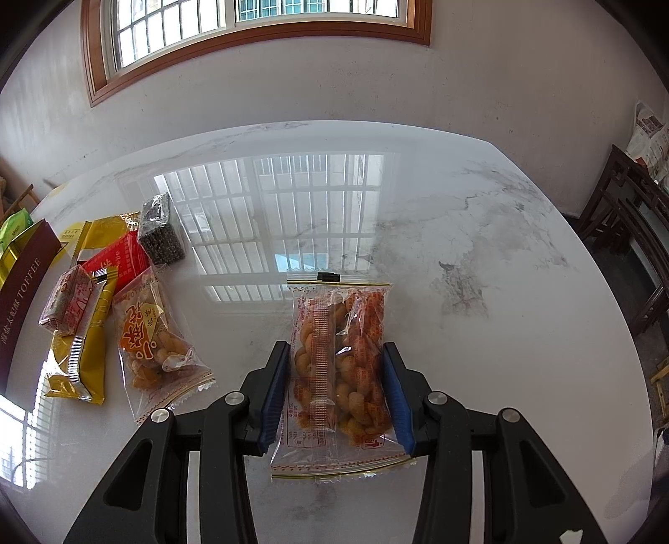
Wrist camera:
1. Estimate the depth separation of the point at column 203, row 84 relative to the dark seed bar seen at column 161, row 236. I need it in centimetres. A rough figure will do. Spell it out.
Fifty-four centimetres
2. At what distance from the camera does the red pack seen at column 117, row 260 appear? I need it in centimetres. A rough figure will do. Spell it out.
Fifteen centimetres
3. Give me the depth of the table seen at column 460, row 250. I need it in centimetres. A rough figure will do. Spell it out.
Eighteen centimetres
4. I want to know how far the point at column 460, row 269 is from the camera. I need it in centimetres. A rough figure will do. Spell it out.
Seventeen centimetres
